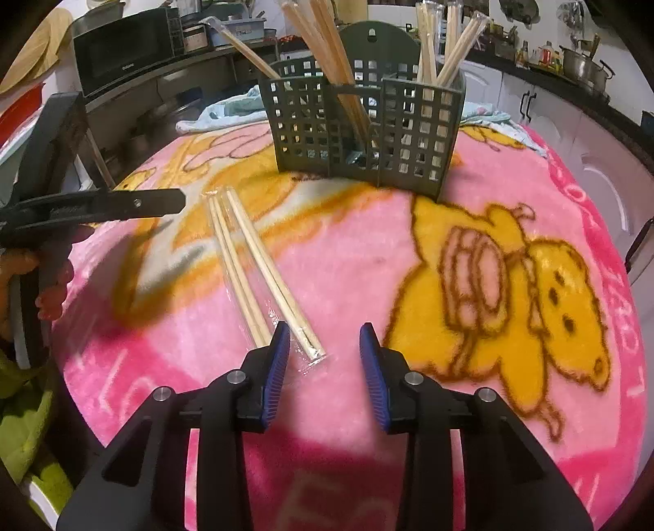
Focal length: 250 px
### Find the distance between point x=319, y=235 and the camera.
190 millimetres.

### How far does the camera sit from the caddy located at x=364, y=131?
194 millimetres.

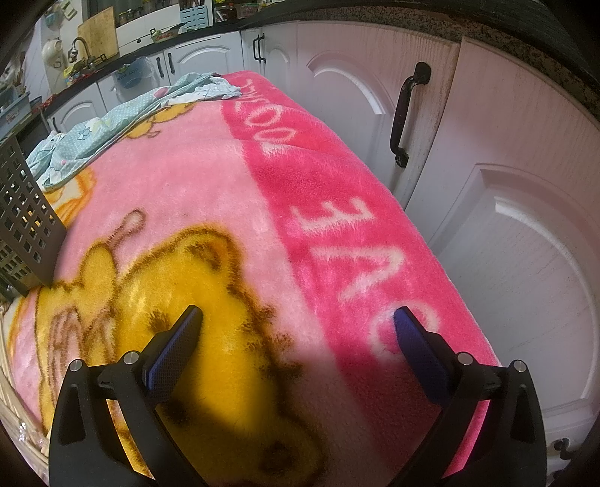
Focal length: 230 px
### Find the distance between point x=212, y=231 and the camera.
132 millimetres.

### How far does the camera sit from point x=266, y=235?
130 millimetres.

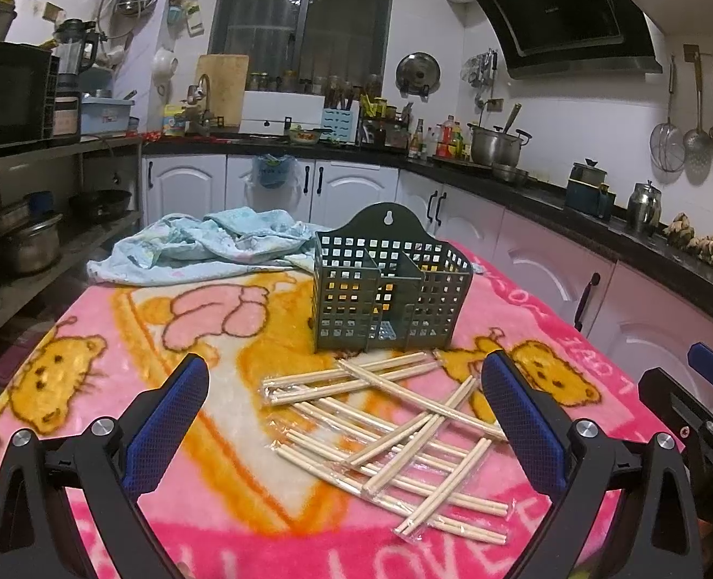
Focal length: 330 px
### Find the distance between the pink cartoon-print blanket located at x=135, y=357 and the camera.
299 millimetres.

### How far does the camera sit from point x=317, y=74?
1798 millimetres.

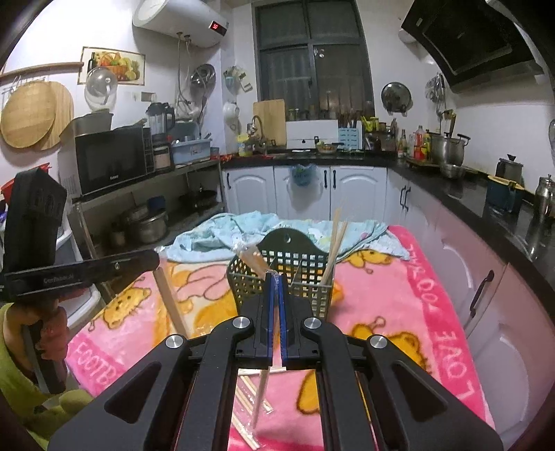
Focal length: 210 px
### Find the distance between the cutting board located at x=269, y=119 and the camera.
1852 millimetres.

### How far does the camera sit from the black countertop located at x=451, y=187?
543 millimetres.

